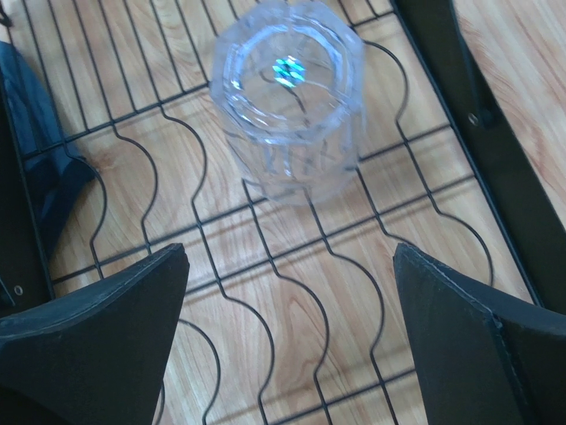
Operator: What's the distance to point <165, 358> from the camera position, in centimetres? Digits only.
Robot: 12.7
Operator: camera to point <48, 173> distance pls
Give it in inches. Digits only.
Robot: 10.4
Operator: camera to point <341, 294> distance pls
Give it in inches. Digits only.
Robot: 9.8
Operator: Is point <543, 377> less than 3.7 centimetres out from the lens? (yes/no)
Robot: No
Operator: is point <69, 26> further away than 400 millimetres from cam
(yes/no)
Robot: No
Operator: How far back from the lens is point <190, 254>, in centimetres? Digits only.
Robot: 26.4
